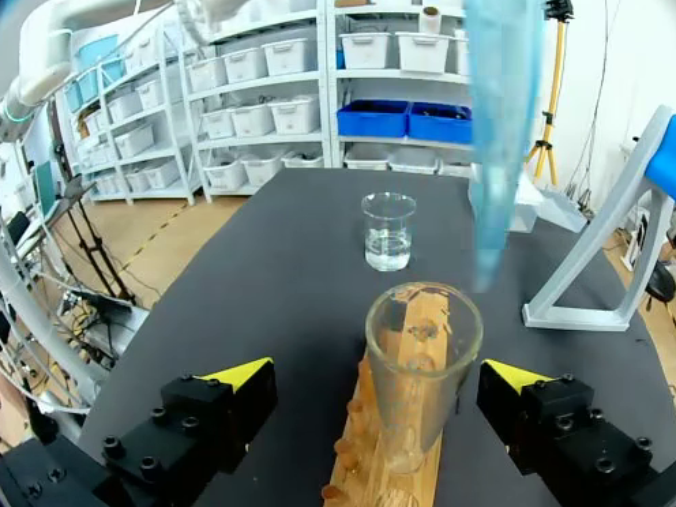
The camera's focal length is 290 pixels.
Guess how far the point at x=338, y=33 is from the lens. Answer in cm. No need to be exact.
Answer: 142 centimetres
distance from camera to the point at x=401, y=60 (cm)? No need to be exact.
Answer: 129 centimetres
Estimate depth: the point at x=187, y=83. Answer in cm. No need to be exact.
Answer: 173 centimetres
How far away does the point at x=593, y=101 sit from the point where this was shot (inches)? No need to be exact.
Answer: 53 inches
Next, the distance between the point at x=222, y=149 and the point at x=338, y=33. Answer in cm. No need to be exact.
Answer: 150 centimetres
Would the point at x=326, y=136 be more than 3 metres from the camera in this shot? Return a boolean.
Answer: false
